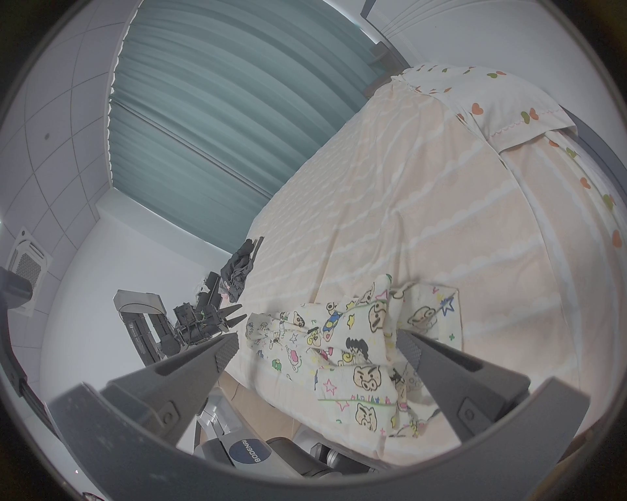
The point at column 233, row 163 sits 156 centimetres from the camera.
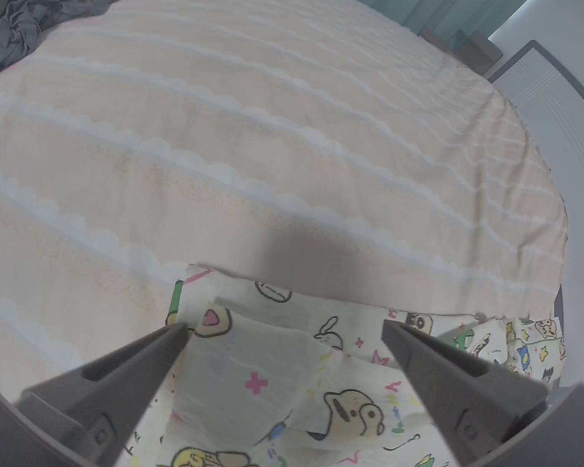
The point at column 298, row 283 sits 14 centimetres from the camera.
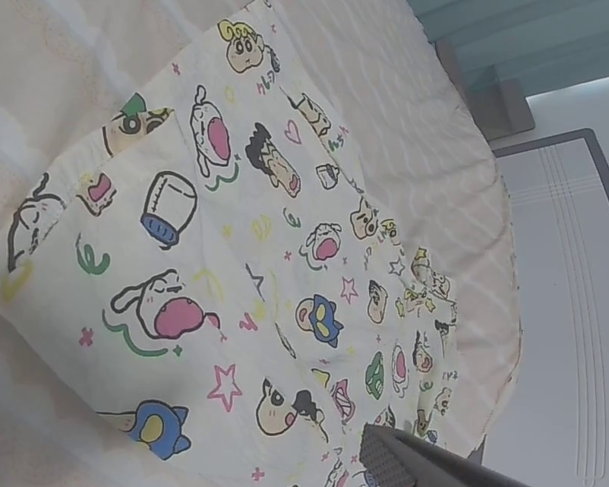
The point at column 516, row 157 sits 141 centimetres from the camera.
